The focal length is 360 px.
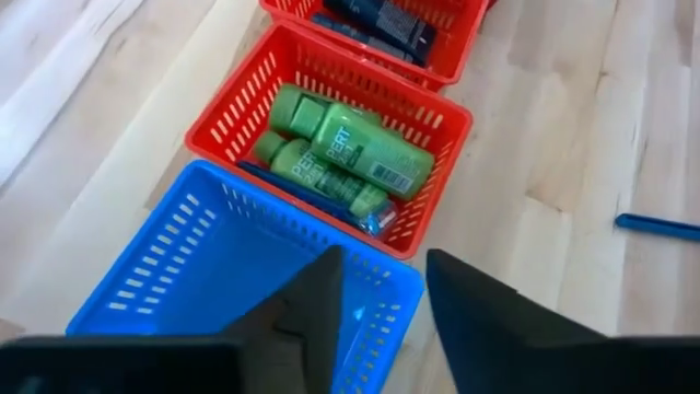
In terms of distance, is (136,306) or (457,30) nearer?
(136,306)

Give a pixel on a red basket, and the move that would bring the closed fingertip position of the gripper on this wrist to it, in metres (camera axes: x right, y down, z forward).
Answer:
(415, 220), offset (0.029, -0.006, 0.114)

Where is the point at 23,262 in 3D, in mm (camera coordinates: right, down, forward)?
(-219, 41, 233)

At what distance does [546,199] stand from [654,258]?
9.9cm

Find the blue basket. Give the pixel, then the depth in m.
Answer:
(164, 286), 0.223 m

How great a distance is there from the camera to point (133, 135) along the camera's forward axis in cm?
26.9

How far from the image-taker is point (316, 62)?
258mm

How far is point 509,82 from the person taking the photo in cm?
32.5

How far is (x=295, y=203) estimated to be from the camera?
20.8 cm

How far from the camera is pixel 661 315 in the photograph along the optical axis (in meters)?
0.27

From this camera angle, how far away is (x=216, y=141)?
232 millimetres

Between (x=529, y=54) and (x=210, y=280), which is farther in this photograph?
(x=529, y=54)

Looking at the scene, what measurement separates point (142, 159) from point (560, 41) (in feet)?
1.29

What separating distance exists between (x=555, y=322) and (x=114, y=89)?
33.2 cm

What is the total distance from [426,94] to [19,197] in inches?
11.47

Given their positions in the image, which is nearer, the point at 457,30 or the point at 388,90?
the point at 388,90

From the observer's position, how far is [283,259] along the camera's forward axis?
24.9 cm

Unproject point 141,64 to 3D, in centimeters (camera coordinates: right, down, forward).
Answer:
(-17.4, -11.2, 28.9)

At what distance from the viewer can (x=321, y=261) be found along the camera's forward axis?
0.10 metres
